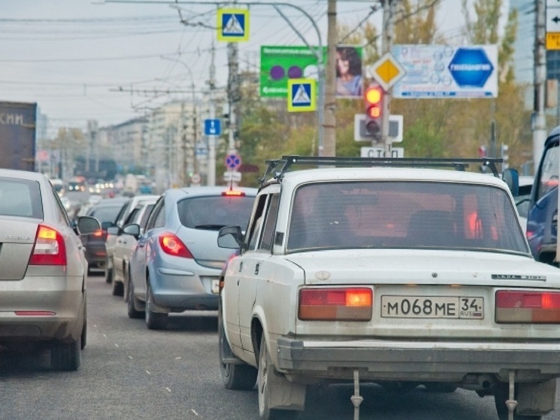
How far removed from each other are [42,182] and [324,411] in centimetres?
352

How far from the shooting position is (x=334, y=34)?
31.7 m

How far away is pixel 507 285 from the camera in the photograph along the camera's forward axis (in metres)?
7.54

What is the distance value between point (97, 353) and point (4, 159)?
16.1 meters

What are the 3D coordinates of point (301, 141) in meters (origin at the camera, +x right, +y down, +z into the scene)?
(0.95, -3.10, 64.88)

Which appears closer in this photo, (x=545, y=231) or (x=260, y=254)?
(x=260, y=254)

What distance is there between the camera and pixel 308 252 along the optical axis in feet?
26.5

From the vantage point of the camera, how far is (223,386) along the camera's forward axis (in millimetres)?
10461

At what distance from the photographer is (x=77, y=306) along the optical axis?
10.7 m

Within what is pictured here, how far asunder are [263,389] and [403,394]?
1.89 meters

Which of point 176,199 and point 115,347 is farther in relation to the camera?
point 176,199

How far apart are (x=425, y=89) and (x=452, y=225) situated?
39818 millimetres

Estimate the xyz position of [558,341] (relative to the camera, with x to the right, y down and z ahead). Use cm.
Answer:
(149, 70, 763)

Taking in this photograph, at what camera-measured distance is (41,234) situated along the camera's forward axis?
34.2 feet

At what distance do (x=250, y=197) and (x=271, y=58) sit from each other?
147ft

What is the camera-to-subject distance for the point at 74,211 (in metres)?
70.7

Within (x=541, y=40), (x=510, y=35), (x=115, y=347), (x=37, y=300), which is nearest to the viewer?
(x=37, y=300)

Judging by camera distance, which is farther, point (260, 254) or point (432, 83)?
point (432, 83)

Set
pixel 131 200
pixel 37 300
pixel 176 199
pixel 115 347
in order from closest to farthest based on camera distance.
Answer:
pixel 37 300 < pixel 115 347 < pixel 176 199 < pixel 131 200

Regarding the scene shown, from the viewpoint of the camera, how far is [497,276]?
7.54m

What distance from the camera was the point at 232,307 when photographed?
31.4 ft

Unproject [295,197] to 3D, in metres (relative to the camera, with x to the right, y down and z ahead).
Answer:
(0.09, -0.07, 8.36)

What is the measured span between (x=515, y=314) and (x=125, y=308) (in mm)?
12023
